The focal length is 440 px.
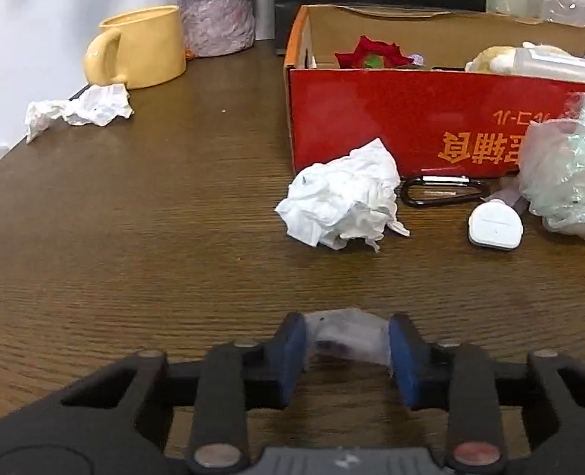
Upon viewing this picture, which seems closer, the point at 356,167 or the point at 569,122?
the point at 569,122

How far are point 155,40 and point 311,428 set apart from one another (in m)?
0.42

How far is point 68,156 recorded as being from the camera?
0.33m

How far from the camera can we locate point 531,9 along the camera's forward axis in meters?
0.50

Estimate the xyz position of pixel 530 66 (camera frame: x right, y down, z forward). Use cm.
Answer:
(17.1, -12.4, 27.2)

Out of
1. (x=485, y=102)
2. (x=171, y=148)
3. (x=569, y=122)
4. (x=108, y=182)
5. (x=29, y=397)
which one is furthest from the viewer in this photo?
(x=171, y=148)

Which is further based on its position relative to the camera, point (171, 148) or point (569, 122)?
point (171, 148)

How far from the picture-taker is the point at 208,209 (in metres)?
0.26

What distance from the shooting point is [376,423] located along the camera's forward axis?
144 millimetres

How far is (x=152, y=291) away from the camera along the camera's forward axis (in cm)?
20.5

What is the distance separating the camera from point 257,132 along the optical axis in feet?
1.09

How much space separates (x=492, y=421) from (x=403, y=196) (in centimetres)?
19.1

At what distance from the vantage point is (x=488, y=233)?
0.671ft

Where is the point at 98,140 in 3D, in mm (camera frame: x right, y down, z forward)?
(-169, -80, 350)

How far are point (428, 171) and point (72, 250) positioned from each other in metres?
0.22

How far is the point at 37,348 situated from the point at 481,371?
0.612ft

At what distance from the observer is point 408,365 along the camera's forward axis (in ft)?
0.34

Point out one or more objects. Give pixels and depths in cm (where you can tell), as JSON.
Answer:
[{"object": "white plug", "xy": [496, 223], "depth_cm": 20.7}, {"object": "yellow mug", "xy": [137, 47], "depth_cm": 41.9}, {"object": "crinkled plastic bag", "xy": [582, 174], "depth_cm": 18.3}, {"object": "black carabiner", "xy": [443, 192], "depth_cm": 25.2}, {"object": "small clear plastic packet", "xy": [348, 337]}, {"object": "red flower", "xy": [374, 53], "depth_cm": 29.2}]
